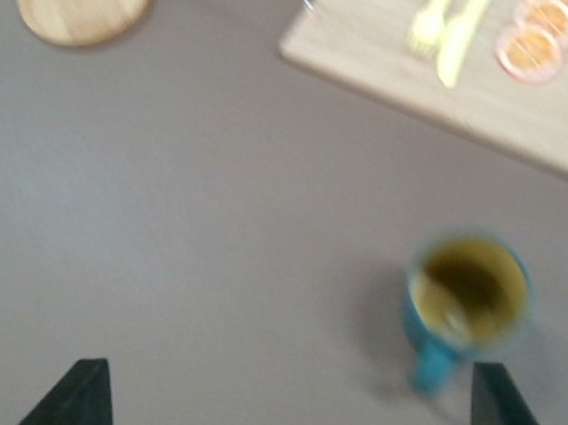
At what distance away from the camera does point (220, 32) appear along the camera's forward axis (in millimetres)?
623

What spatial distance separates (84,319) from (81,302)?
15mm

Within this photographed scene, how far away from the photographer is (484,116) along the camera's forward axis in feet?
1.782

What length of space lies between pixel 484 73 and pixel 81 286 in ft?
1.336

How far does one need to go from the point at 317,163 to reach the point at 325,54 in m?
0.112

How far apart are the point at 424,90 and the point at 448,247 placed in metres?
0.193

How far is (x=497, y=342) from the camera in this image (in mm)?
409

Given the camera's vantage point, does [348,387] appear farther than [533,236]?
No

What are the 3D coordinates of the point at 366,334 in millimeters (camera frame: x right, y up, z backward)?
(67, -97, -496)

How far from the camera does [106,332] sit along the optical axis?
51.5 centimetres

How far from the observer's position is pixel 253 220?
54.1 cm

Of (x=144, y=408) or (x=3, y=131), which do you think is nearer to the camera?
(x=144, y=408)

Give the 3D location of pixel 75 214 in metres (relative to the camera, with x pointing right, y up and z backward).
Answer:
(-0.184, 0.000, -0.559)

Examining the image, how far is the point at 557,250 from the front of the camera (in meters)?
0.506

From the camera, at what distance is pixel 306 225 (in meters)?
0.535

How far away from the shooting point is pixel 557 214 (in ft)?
1.699

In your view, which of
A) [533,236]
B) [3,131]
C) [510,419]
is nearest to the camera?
[510,419]
